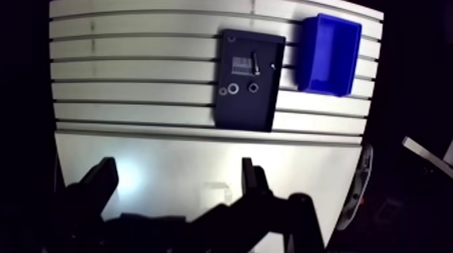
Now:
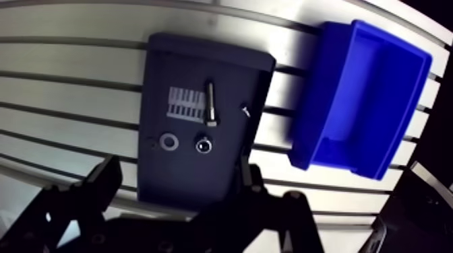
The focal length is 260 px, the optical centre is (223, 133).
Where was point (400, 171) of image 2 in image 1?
[369, 101]
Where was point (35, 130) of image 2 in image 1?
[137, 94]
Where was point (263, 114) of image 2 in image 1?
[282, 69]
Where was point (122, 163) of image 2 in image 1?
[205, 108]
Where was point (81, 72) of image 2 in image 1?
[178, 52]
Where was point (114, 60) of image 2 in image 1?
[200, 44]
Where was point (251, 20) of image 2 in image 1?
[270, 21]
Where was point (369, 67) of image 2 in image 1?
[333, 39]
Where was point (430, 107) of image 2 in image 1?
[377, 58]
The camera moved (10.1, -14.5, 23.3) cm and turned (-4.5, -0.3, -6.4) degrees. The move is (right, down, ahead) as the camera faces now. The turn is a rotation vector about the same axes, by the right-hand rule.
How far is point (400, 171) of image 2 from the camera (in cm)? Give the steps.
Same point in image 1: (369, 101)
Lens distortion: too large to triangulate
Depth ≈ 33.9 cm
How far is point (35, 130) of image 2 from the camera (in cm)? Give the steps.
Same point in image 1: (137, 94)
Lens distortion: too large to triangulate
Depth ≈ 30.5 cm
